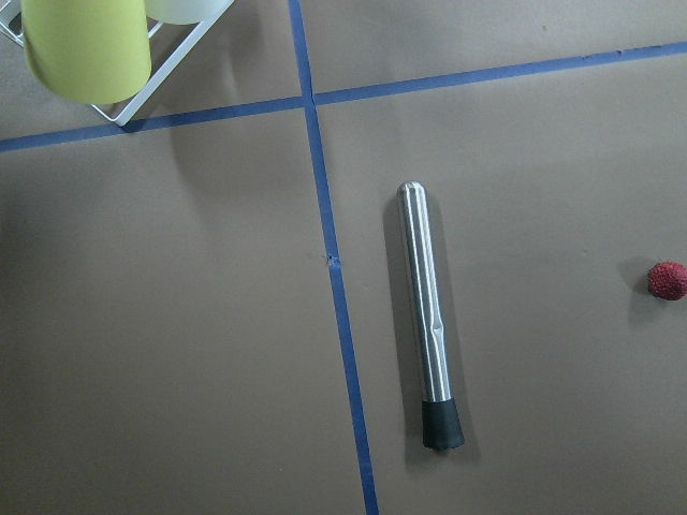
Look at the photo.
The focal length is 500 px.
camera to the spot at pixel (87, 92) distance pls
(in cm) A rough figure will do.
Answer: 31 cm
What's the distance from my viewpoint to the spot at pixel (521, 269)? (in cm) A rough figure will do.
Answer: 41 cm
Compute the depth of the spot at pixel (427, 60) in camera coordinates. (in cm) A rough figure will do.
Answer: 42 cm
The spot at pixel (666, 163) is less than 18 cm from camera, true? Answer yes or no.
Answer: no
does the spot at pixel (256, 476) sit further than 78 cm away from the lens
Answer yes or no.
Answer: no
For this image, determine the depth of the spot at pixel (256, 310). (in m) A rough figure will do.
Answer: 0.40 m
